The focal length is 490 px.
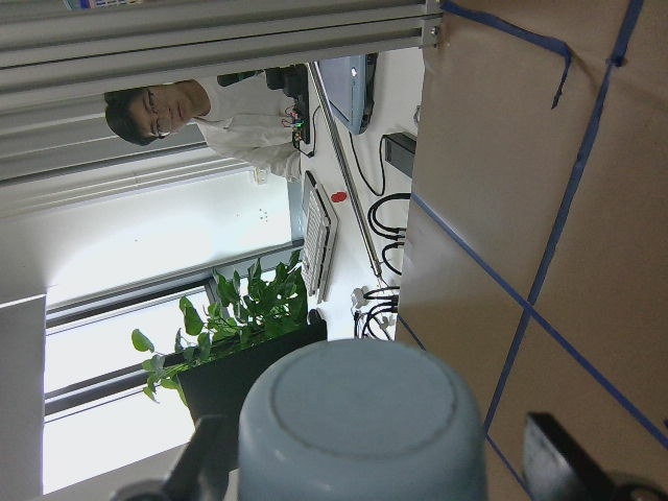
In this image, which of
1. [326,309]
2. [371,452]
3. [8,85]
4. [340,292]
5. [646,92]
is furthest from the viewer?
[326,309]

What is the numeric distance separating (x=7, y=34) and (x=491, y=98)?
1.357ft

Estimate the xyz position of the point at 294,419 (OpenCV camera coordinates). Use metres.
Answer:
(-0.009, 0.036, 0.103)

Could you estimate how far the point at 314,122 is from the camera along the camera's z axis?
46.29 inches

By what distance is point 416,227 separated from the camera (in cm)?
67.8

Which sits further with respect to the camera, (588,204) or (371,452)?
(588,204)

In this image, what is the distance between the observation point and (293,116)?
4.160ft

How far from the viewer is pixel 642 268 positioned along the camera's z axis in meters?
0.37

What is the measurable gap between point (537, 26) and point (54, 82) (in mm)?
397

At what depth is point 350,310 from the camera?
51.43 inches

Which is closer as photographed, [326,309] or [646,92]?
[646,92]

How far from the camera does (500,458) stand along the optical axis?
2.092 ft

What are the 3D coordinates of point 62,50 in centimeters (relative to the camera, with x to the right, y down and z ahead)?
(-21.5, -15.7, 37.8)

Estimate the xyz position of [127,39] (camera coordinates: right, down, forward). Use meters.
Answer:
(-0.170, -0.172, 0.395)

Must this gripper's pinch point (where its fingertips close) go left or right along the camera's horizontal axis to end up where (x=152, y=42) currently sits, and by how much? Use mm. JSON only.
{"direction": "left", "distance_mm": 164}

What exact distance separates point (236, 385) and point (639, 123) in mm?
893

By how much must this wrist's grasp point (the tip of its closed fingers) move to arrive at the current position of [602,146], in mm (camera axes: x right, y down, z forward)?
(194, -138, 214)

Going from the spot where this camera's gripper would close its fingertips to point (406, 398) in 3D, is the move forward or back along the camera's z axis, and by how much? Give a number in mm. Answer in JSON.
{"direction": "back", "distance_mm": 54}

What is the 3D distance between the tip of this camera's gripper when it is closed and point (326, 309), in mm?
1381

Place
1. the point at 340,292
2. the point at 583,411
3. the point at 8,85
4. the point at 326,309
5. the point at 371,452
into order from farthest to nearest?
the point at 326,309 > the point at 340,292 > the point at 583,411 > the point at 8,85 > the point at 371,452

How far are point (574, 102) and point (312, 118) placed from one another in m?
0.86

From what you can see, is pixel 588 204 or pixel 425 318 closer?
pixel 588 204

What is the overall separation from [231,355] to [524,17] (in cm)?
78.0

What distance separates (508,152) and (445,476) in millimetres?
426

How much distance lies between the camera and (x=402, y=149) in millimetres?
757

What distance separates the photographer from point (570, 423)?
49.3 cm

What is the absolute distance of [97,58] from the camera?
1.287 ft
